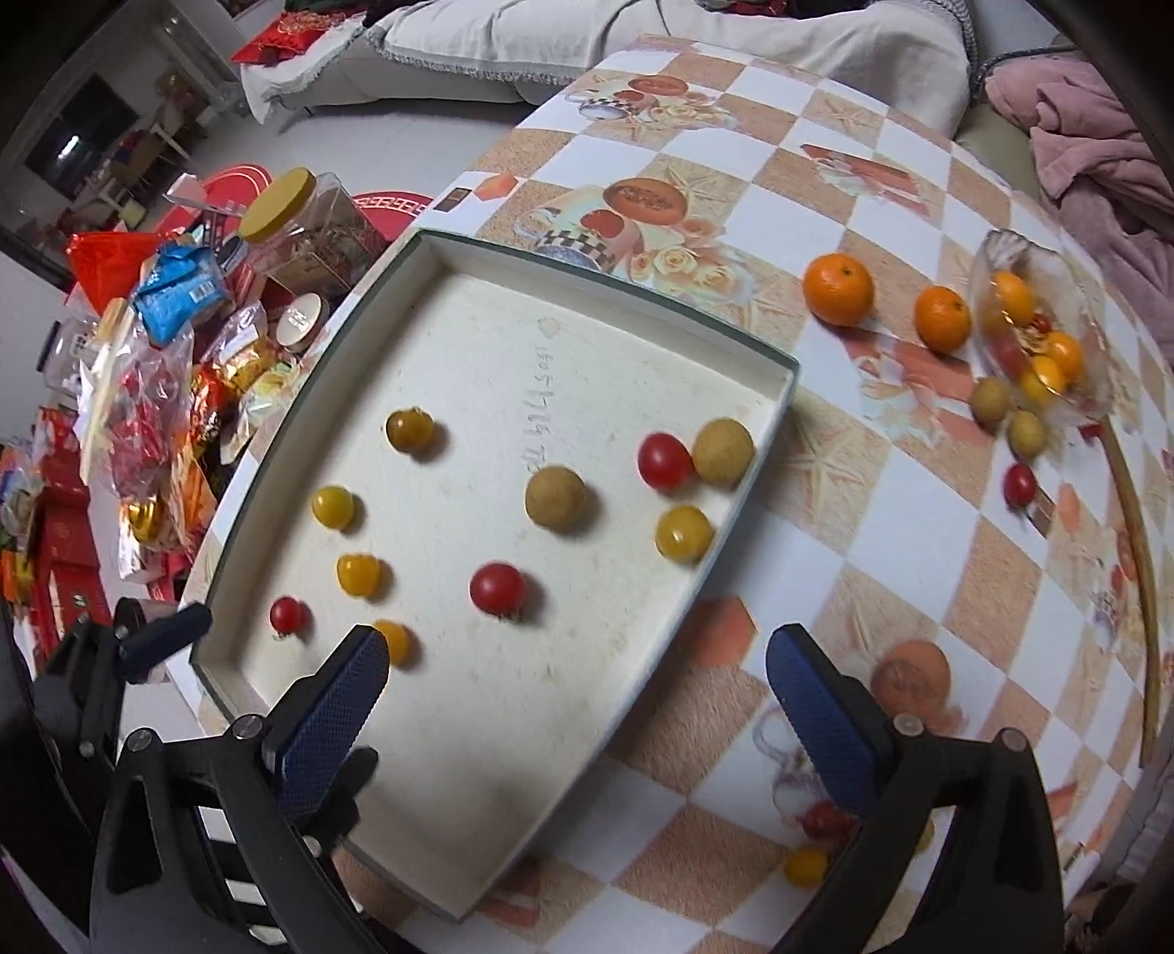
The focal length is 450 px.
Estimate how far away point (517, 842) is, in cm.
16.8
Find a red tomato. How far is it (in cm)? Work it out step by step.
Location: (662, 461)
Opposite edges: (645, 438), (681, 485)
Span in pixels = sqrt((681 - 645)^2 + (485 - 438)^2) = 59 px
Real span ≈ 2.4 cm
Distance = focal length * real span / span in pixels = 450 * 2.4 / 59 = 18.3 cm
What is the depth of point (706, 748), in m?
0.169
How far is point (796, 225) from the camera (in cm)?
21.0
